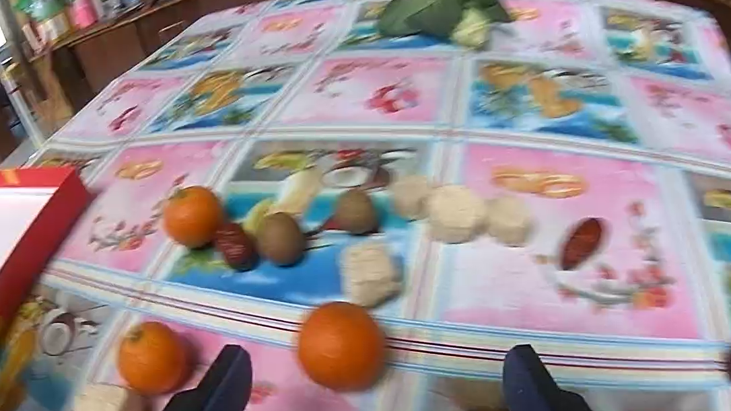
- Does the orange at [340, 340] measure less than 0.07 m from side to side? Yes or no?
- Yes.
